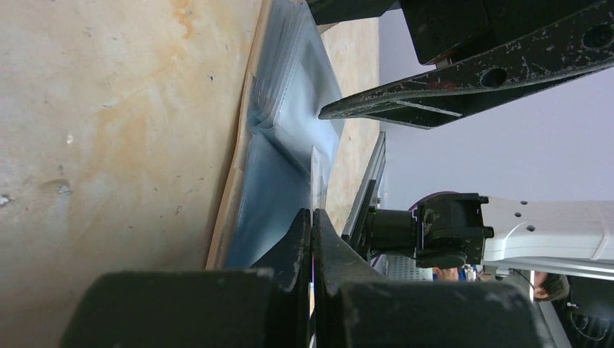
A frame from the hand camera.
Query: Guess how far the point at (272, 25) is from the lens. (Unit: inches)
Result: approximately 5.6 inches
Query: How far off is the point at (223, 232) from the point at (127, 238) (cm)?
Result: approximately 3.9 centimetres
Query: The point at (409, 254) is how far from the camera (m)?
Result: approximately 0.404 metres
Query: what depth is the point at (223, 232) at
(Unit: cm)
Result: approximately 11.7 centimetres
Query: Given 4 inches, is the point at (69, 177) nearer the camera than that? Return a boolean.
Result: true
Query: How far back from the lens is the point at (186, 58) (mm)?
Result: approximately 100 millimetres
